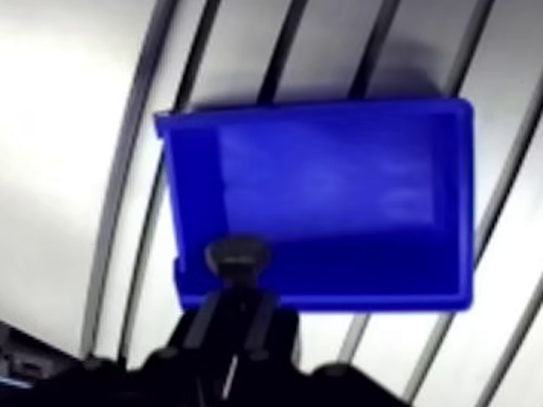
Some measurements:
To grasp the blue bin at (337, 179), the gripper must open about 101 millimetres.
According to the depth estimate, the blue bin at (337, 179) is 344 millimetres from the camera.
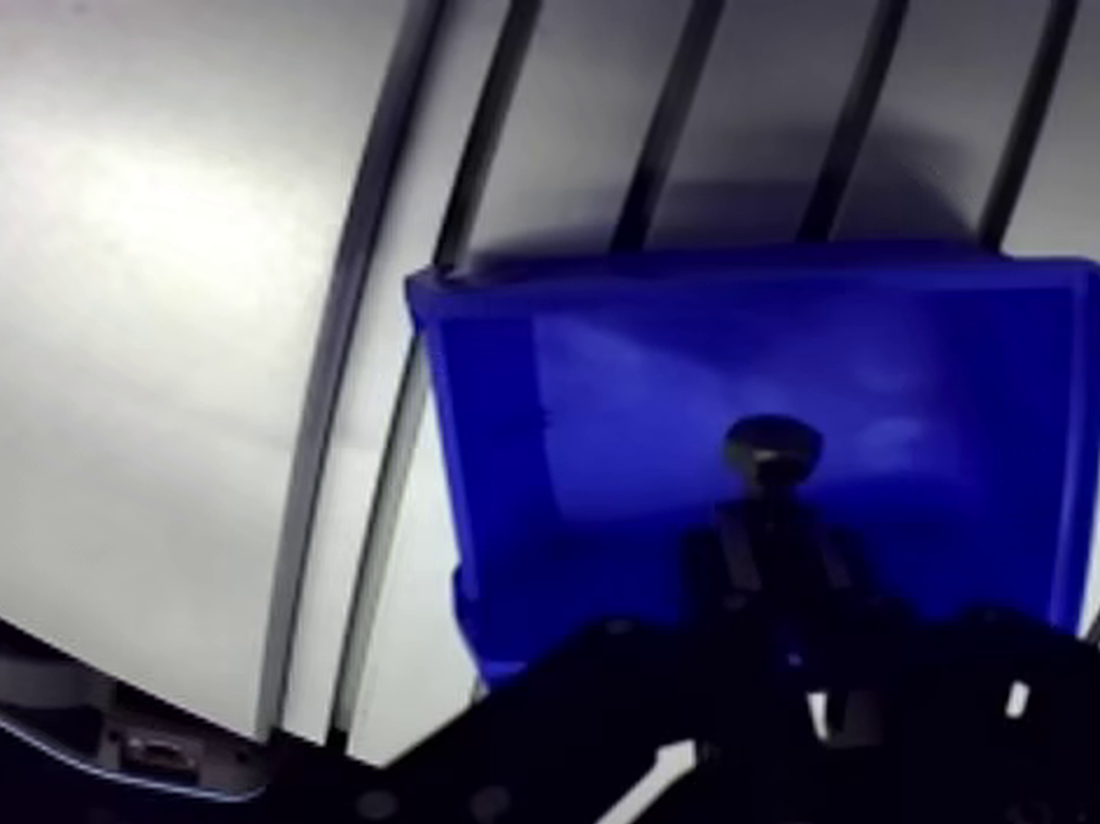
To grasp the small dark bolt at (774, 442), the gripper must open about 18 millimetres.
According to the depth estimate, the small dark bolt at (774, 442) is 165 millimetres from the camera.
